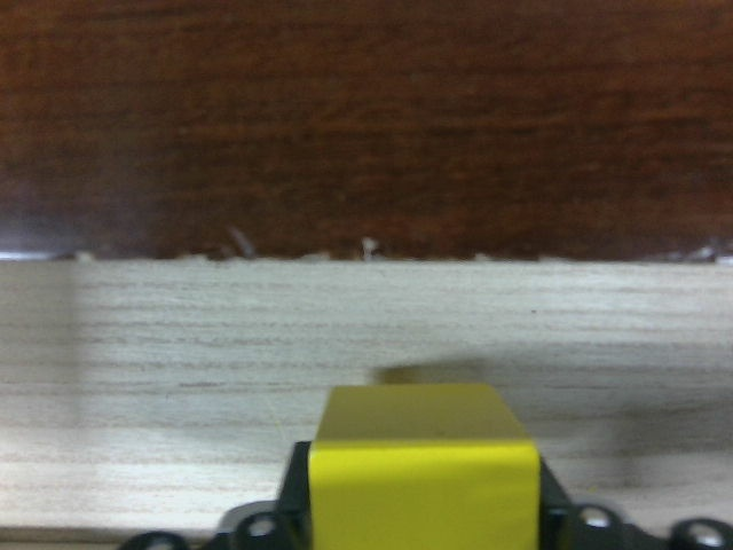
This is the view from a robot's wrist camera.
Prompt: camera to point (79, 174) distance pls
Use cm. Number only.
Response: 8.3

Prompt: camera to point (486, 241) distance pls
Use cm. Number only.
Response: 8.4

Prompt: camera to point (624, 60) distance pls
Use cm. Number only.
Response: 8.1

